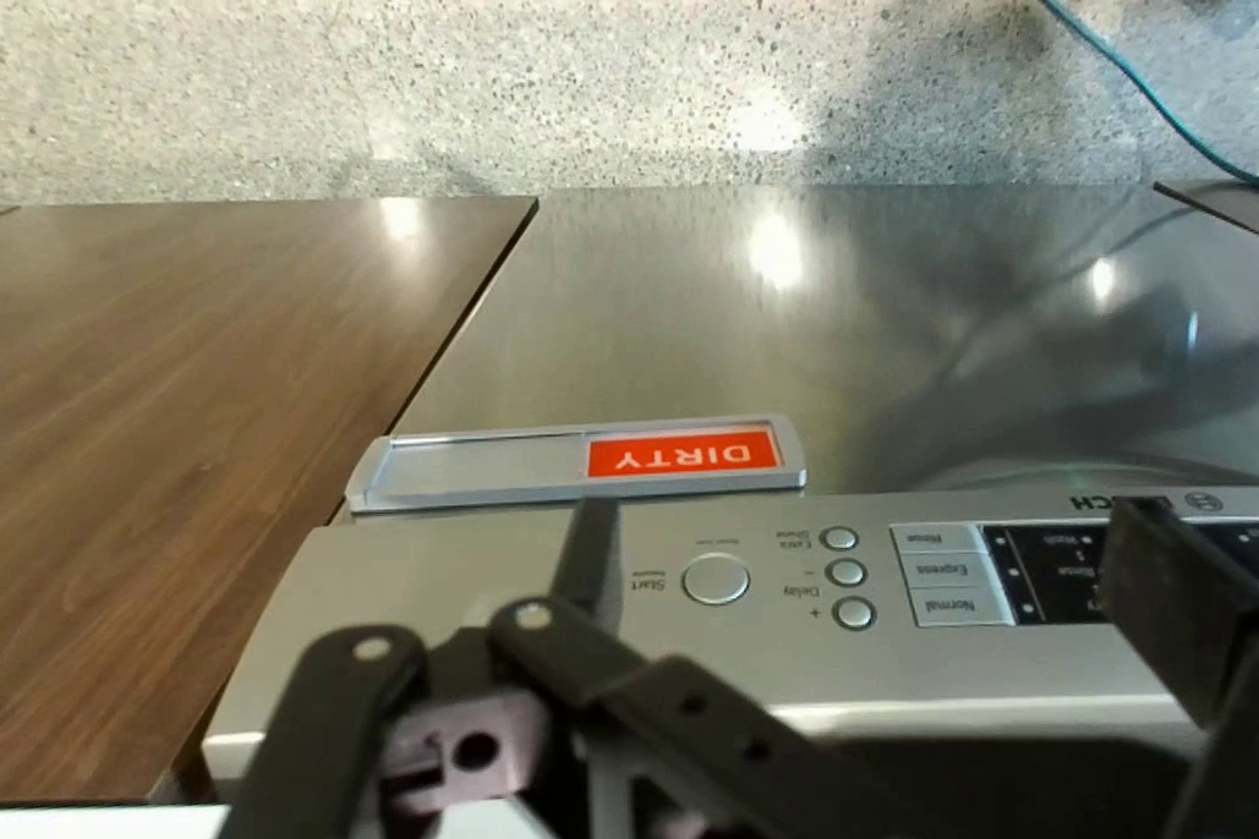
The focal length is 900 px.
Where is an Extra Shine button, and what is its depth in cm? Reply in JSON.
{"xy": [839, 537], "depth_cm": 29.7}
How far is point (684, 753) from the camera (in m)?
0.084
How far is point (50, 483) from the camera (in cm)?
39.7
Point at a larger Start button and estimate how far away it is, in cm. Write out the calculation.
Position in the image: (715, 579)
Opposite edges: (680, 579), (750, 579)
Apparent size = 750 − 680 = 70 px
Real size ≈ 2.2 cm
Depth = focal length × real size / apparent size = 900 × 2.2 / 70 = 28.3 cm
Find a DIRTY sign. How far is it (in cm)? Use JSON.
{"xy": [684, 454], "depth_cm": 36.5}
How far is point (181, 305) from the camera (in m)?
0.605
